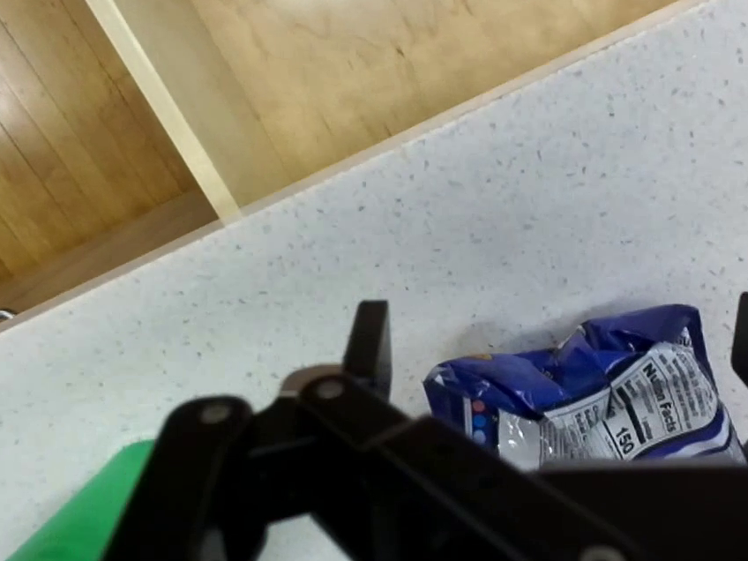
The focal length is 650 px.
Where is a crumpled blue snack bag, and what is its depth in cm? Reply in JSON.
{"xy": [578, 378], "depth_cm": 25.1}
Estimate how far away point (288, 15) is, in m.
0.40
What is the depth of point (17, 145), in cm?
122.2
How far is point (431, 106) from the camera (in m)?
0.41
